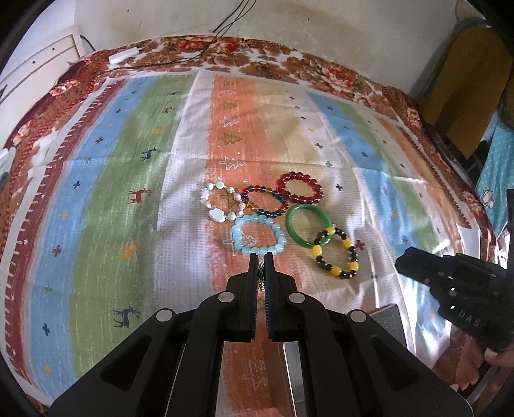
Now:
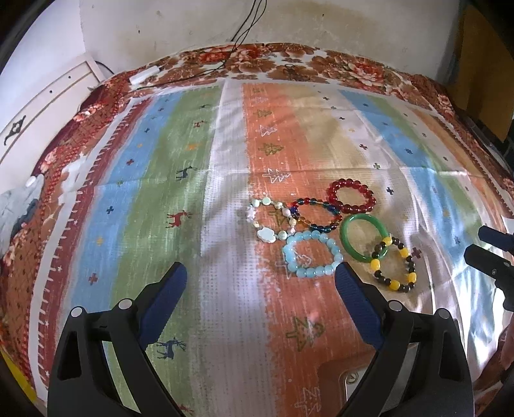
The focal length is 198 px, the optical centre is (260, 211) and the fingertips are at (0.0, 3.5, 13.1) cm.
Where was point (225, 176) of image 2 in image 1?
[185, 160]
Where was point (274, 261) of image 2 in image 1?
[222, 239]
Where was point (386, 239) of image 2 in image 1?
[329, 228]
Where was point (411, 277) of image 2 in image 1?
[353, 266]
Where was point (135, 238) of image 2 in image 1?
[98, 212]
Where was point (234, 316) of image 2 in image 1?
[184, 287]
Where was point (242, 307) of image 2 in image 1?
[191, 278]
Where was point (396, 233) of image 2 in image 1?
[341, 225]
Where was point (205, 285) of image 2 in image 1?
[159, 257]
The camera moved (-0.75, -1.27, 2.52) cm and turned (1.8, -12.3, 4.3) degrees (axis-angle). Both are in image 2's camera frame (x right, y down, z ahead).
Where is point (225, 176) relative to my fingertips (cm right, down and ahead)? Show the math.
In image 1: (185, 160)
Lens distortion: small
With the camera's turn undone = (185, 160) rotated by (-1.8, 12.3, -4.3) degrees = (228, 173)
Shift in x = 228 − 225 = 3 px, too small to triangulate
Estimated depth ≈ 29.2 cm
Right of the camera ≈ -5.3 cm
Down from the camera ≈ -5.3 cm
Offset = (right, down, depth) − fingertips = (-5.3, -5.3, 29.2) − (0.0, 3.5, 13.1) = (-5.3, -8.8, 16.1) cm
Between the fingers? no
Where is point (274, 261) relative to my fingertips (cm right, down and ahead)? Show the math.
In image 1: (222, 239)
Lens distortion: small
With the camera's turn undone = (222, 239) rotated by (-1.8, 12.3, -4.3) degrees = (267, 246)
Shift in y = 246 − 261 = -15 px
Pixels from centre = 246 − 211 = 35 px
Depth = (focal length × move down − pixels from centre × move ahead) / shift = (198 × (-1.27) − 35 × 2.52) / (-15) = (-251.46 − 88.2) / (-15) = -339.66 / (-15) = 22.6 cm
Right of the camera = (x − centre x) × depth / focal length = (274 − 260) × 22.6 / 198 = 1.6 cm
Down from the camera = (y − centre y) × depth / focal length = (261 − 211) × 22.6 / 198 = 5.7 cm
Offset = (right, down, depth) − fingertips = (1.6, 5.7, 22.6) − (0.0, 3.5, 13.1) = (1.6, 2.2, 9.5) cm
Between the fingers? no
